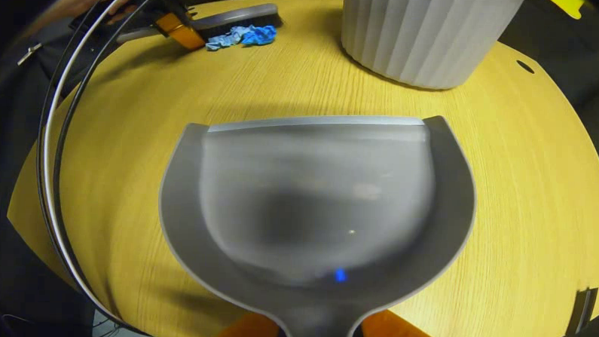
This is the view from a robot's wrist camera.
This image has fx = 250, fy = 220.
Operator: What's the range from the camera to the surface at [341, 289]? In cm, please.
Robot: ~13 cm
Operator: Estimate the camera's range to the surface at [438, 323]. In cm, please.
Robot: ~12 cm
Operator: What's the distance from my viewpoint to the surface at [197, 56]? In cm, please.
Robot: ~32 cm
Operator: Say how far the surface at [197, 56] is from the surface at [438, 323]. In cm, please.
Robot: ~46 cm
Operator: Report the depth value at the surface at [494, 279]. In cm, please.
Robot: ~13 cm
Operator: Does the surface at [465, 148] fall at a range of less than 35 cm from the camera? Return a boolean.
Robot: true
